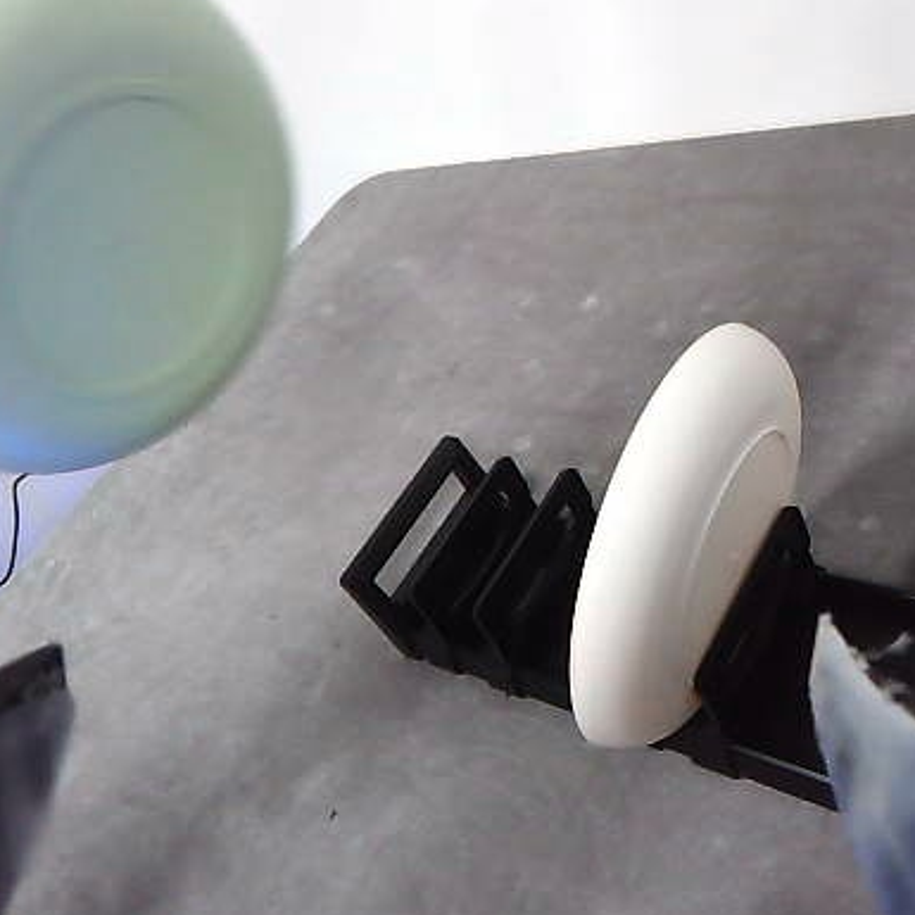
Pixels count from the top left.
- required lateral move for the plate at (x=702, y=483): Right.
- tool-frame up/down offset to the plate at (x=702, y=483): Down 8.0 cm.
